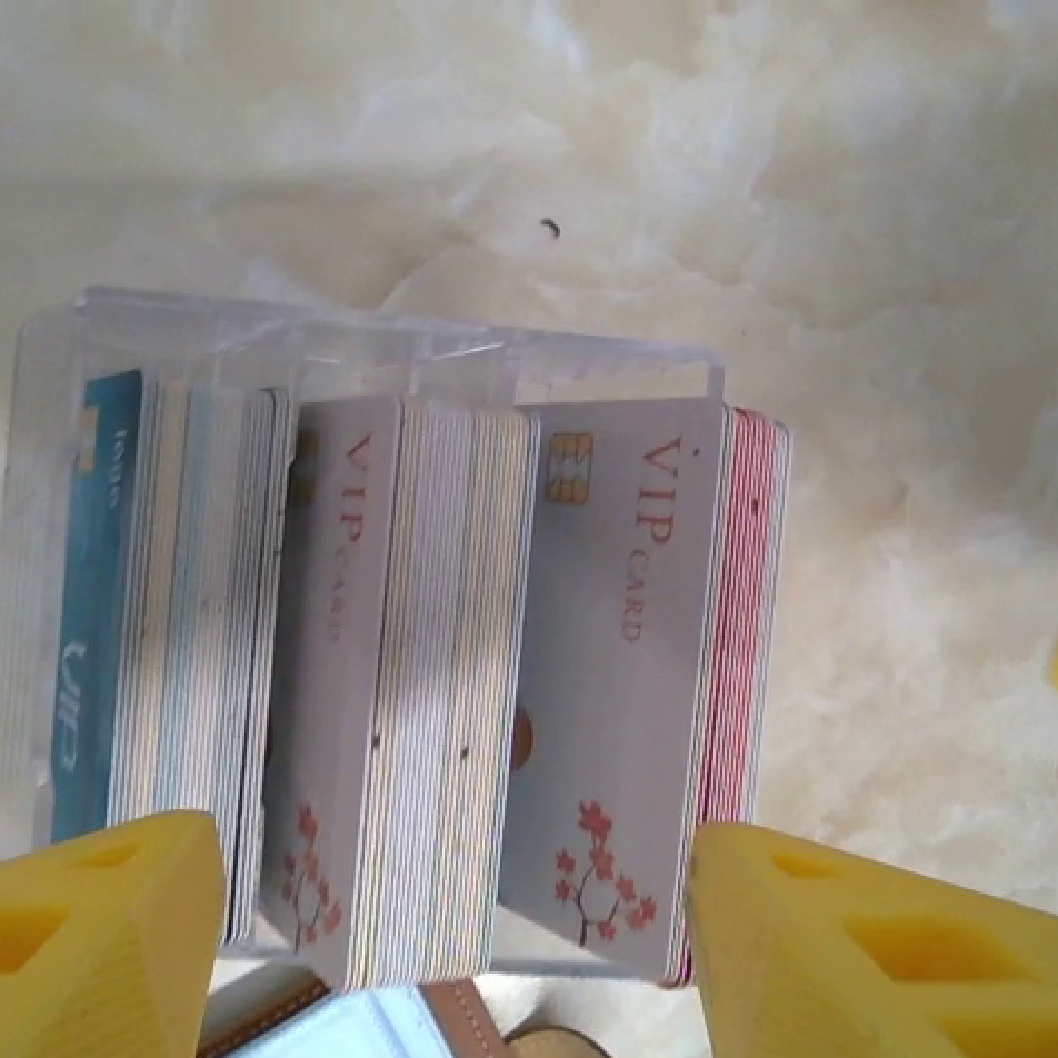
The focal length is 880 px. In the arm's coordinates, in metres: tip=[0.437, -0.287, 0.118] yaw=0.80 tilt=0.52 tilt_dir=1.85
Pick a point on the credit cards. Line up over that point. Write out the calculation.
Credit cards: at (621, 667)
Where the gripper would land: (394, 779)
Gap right in the picture ≈ 0.036 m
Gap up in the picture ≈ 0.015 m
Picture right, in the arm's axes = (cos(yaw), sin(yaw)) = (cos(0.80), sin(0.80)) = (0.697, 0.717)
Picture up, in the arm's axes = (-sin(yaw), cos(yaw)) = (-0.717, 0.697)
Move = gap right × picture right + gap up × picture up = 0.036 × (0.697, 0.717) + 0.015 × (-0.717, 0.697) = (0.014, 0.036) m
Target = tip + move = (0.437, -0.287) + (0.014, 0.036) = (0.451, -0.251) m
Length of the move = √(0.014² + 0.036²) = 0.039 m
Lined up before moving (within 0.02 m)? 0.039 ≥ 0.02, so no
